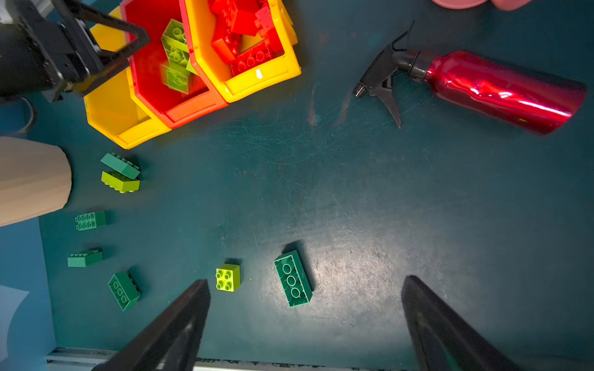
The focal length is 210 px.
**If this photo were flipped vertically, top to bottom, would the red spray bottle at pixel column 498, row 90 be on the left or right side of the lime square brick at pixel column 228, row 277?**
Right.

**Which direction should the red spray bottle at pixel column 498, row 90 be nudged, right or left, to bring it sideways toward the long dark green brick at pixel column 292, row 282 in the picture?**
Left.

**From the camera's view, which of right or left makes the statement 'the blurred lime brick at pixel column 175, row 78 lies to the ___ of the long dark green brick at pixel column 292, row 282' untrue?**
Right.

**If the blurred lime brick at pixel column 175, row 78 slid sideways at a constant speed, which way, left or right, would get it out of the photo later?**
Right.

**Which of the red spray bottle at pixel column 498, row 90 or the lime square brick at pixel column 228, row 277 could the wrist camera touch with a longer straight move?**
The lime square brick.

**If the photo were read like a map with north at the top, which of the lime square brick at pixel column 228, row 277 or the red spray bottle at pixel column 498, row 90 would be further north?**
The red spray bottle.

